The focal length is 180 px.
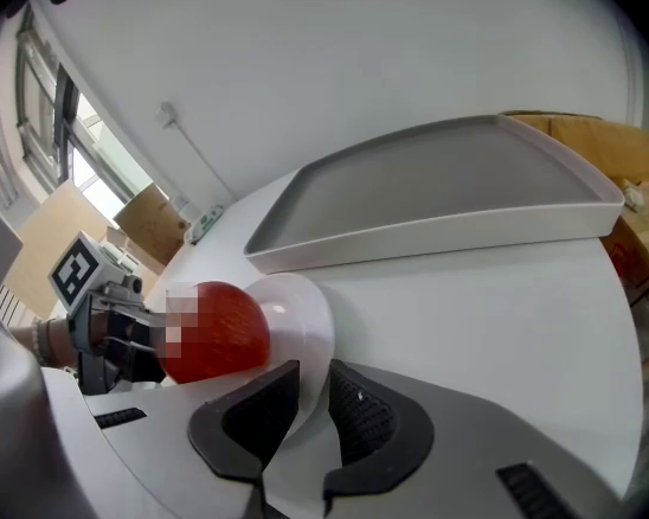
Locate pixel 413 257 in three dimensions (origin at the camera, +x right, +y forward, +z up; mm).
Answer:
(70, 135, 2)

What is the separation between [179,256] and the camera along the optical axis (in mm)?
631

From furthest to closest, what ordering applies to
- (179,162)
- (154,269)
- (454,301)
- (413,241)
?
(154,269) → (179,162) → (413,241) → (454,301)

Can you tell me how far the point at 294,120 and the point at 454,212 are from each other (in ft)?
2.016

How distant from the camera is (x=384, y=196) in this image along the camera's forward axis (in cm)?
19.7

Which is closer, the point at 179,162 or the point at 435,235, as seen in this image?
the point at 435,235

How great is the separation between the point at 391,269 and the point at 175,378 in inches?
7.25

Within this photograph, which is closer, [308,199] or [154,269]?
[308,199]

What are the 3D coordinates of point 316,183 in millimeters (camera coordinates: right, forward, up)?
(-12, 306, 135)

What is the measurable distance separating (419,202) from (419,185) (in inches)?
1.27

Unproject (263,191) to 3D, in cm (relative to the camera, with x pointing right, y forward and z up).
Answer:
(-20.0, 56.3, 23.0)

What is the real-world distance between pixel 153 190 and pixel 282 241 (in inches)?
46.48

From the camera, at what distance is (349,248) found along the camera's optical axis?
0.144 meters

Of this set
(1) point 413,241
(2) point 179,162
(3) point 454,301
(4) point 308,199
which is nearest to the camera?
(3) point 454,301

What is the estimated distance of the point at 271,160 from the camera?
643 mm

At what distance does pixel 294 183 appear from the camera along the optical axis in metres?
0.316

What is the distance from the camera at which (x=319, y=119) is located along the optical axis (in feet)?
1.693

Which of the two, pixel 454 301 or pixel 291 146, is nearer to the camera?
pixel 454 301

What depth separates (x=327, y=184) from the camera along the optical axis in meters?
0.284

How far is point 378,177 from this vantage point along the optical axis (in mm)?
230

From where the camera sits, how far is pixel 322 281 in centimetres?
16.2

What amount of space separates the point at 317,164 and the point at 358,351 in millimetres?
356

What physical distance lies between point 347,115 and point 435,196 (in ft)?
1.700
